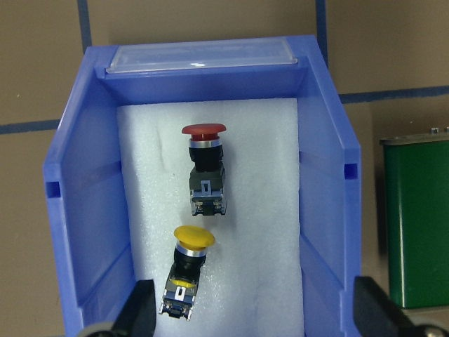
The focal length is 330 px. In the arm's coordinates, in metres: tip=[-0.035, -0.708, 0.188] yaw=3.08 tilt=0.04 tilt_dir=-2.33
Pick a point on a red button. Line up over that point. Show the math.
Red button: at (205, 168)
Going straight down, the gripper lands at: (236, 214)
Error right in the image ~ -0.028 m
Error up in the image ~ 0.048 m
Image right, in the arm's axes = (cos(yaw), sin(yaw)) = (cos(3.08), sin(3.08)) = (-0.998, 0.062)
Image up, in the arm's axes = (-sin(yaw), cos(yaw)) = (-0.062, -0.998)
Move = error right * image right + error up * image up = -0.028 * (-0.998, 0.062) + 0.048 * (-0.062, -0.998) = (0.025, -0.050) m
Goal = tip + move = (-0.035, -0.708) + (0.025, -0.050) = (-0.010, -0.758) m
Distance to move = sqrt(0.025**2 + (-0.050)**2) = 0.056 m
Lined up before moving (within 0.02 m)? 0.056 >= 0.02, so no
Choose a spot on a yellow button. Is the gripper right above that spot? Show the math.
Yellow button: at (188, 263)
Going straight down, the gripper lands at: (236, 214)
Error right in the image ~ -0.045 m
Error up in the image ~ -0.037 m
Image right, in the arm's axes = (cos(yaw), sin(yaw)) = (cos(3.08), sin(3.08)) = (-0.998, 0.062)
Image up, in the arm's axes = (-sin(yaw), cos(yaw)) = (-0.062, -0.998)
Move = error right * image right + error up * image up = -0.045 * (-0.998, 0.062) + (-0.037) * (-0.062, -0.998) = (0.047, 0.034) m
Goal = tip + move = (-0.035, -0.708) + (0.047, 0.034) = (0.012, -0.674) m
Distance to move = sqrt(0.047**2 + 0.034**2) = 0.058 m
Lined up (within 0.02 m)? 0.058 >= 0.02, so no
